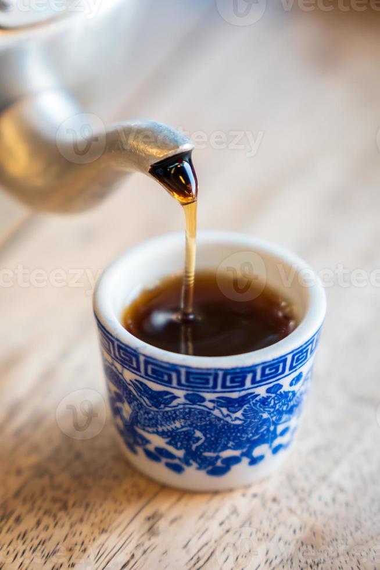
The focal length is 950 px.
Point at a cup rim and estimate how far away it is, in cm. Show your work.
Position in the image: (208, 361)
Endpoints: (93, 302), (325, 305)
Apparent size = sqrt((325 - 93)**2 + (305 - 302)**2) = 232 px
Physical size ~ 5.1 cm
Depth = focal length * physical size / apparent size = 950 * 5.1 / 232 = 20.9 cm
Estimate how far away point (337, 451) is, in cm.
23.6
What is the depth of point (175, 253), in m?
0.236
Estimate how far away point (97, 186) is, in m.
0.246
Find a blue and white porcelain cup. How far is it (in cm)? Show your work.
Position in the image: (207, 390)
Endpoints: (201, 490), (214, 231)
Apparent size = sqrt((214 - 201)**2 + (490 - 231)**2) = 259 px
Physical size ~ 5.8 cm
Depth = focal length * physical size / apparent size = 950 * 5.8 / 259 = 21.3 cm
